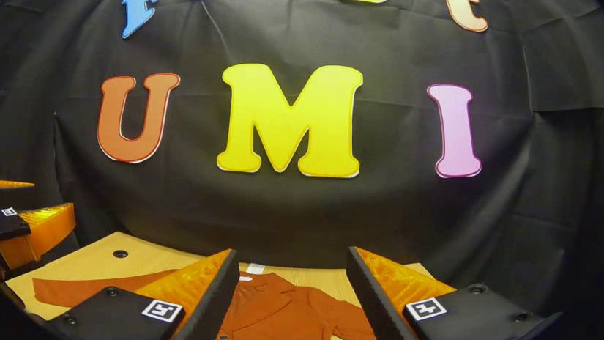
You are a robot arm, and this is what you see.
the depth at the spot at (261, 302)?
Answer: 47.9 centimeters
What's the depth to the spot at (452, 184)?
Answer: 60.6 centimeters
What's the range from the camera to the spot at (312, 91)?
Answer: 57.3 centimeters
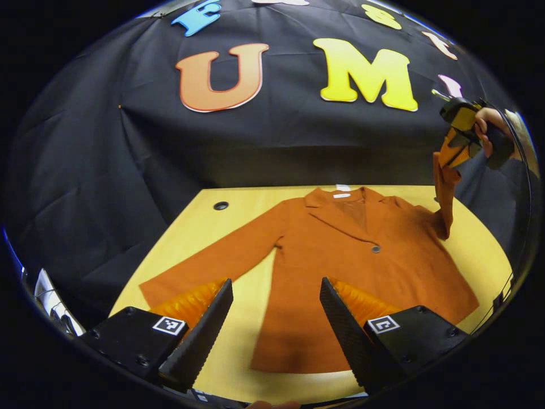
the depth at the spot at (201, 271)?
Answer: 34.1 centimeters
What's the depth to the white tag at pixel (343, 187)?
Answer: 61.0 centimeters
What's the range from the camera to the spot at (336, 137)?
Answer: 49.9 centimeters
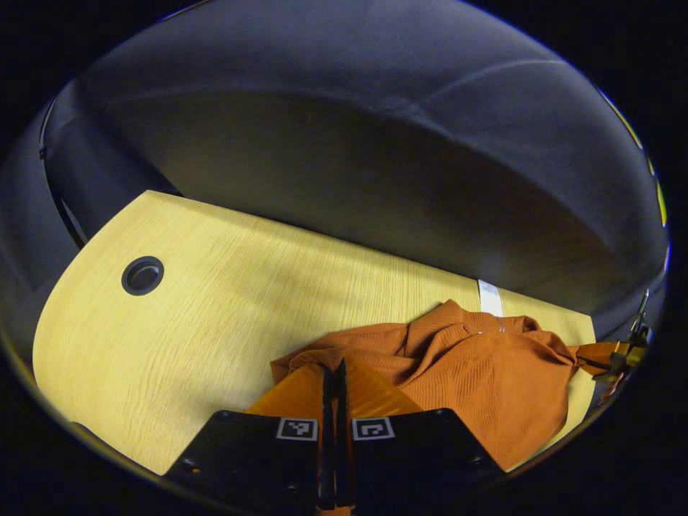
the depth at the rust-orange knit garment at pixel (476, 373)?
Answer: 17.8 centimeters
What's the depth to the pale wooden table at pixel (225, 301)?
Answer: 20.6 centimeters
What's the range from the camera to the spot at (399, 258)?
Answer: 28.7 centimeters
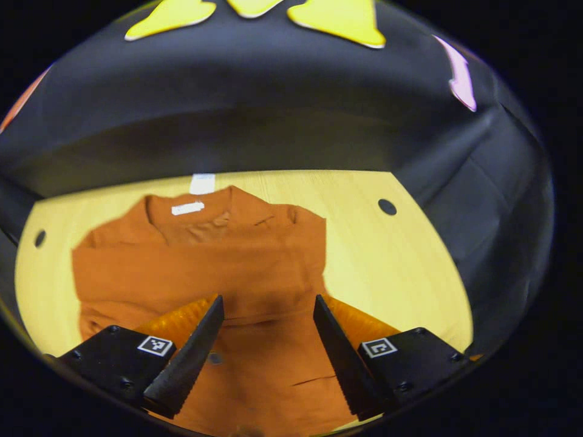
the depth at the orange garment at pixel (202, 267)?
Answer: 23.0 centimeters
What's the depth to the spot at (237, 170)?
Answer: 38.2 centimeters
What's the range from the camera to the spot at (156, 311)?
Answer: 17.7 centimeters
